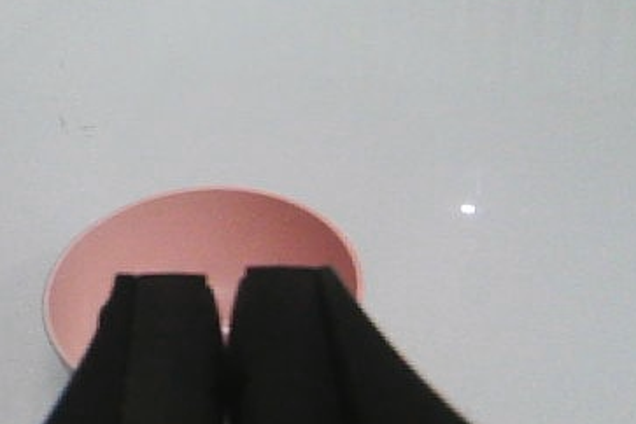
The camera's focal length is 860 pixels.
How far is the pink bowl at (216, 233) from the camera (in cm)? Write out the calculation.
Physical size ~ 13.7 cm
Edges: (43, 297), (337, 230)
Size in the image = sqrt((337 - 43)**2 + (297 - 230)**2) = 302 px
Distance = focal length * physical size / size in the image = 860 * 13.7 / 302 = 39.0 cm
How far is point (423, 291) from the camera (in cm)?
43.7
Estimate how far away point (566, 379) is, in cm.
38.3
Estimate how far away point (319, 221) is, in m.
0.406
